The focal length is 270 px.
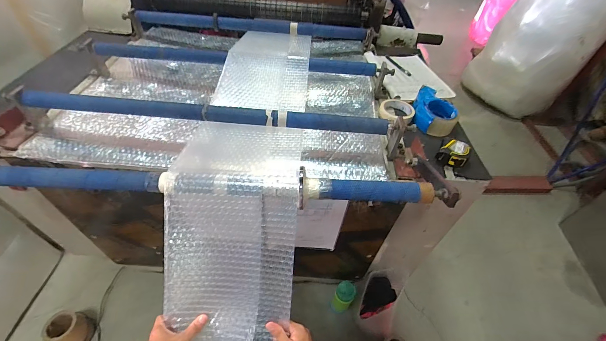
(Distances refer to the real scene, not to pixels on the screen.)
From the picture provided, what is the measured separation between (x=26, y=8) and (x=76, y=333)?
1145 mm

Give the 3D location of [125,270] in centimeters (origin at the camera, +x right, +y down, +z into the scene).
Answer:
(-75.4, 42.3, 115.8)

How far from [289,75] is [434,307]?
1.142m

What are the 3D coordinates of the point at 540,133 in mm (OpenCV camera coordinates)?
(1807, -280, 2077)

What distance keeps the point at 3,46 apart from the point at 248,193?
1.057 m

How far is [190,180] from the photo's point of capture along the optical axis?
472 millimetres

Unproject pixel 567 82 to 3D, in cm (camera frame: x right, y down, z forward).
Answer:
(167.3, -55.6, 172.5)

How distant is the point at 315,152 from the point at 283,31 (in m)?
0.553

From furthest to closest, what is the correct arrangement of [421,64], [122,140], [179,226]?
1. [421,64]
2. [122,140]
3. [179,226]

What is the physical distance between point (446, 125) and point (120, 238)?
108.7 cm

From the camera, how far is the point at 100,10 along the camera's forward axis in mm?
1031

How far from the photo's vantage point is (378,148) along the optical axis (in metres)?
0.661

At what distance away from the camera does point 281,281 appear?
495mm

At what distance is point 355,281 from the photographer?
3.278 ft

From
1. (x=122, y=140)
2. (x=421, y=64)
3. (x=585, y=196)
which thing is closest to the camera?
(x=122, y=140)

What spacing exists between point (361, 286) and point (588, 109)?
77.42 inches

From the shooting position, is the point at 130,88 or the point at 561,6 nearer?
the point at 130,88

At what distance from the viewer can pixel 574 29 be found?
1.628m

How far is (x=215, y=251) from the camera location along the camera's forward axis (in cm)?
49.1

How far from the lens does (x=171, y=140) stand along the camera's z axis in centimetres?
67.2

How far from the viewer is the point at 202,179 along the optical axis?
1.550 feet

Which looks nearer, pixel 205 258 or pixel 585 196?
pixel 205 258

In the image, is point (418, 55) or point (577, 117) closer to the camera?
point (418, 55)
